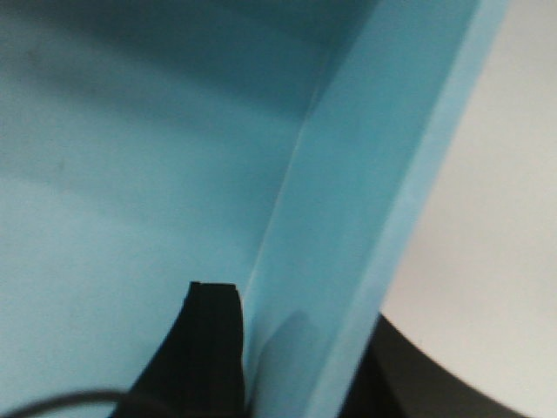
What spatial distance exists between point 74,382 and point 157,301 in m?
0.04

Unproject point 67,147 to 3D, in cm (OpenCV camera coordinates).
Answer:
(-7.5, -1.7, 15.4)

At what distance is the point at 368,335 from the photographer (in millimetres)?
62

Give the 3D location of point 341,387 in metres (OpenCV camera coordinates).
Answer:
(0.009, 0.028, 0.062)

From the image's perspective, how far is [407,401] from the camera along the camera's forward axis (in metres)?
0.06

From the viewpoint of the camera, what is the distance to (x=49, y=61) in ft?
0.49

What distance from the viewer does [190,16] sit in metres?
0.15

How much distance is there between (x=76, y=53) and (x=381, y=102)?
11.6 centimetres

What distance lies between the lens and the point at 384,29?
0.09m

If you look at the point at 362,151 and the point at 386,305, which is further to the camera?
the point at 386,305

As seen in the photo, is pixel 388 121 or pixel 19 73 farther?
pixel 19 73

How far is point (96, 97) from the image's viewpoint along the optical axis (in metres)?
0.15

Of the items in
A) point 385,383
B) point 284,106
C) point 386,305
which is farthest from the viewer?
point 386,305

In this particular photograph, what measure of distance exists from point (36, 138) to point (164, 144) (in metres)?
0.04

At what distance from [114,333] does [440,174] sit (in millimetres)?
154

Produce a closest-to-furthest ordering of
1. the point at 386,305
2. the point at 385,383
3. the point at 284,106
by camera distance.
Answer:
the point at 385,383
the point at 284,106
the point at 386,305

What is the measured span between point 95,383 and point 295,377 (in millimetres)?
121

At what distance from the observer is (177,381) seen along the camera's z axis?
0.07 metres

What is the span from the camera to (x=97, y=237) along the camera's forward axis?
0.520 feet

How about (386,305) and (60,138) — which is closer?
(60,138)

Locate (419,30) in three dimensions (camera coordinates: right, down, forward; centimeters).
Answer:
(2.4, -2.7, 7.2)

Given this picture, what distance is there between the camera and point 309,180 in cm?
12.3

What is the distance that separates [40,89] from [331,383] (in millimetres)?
141
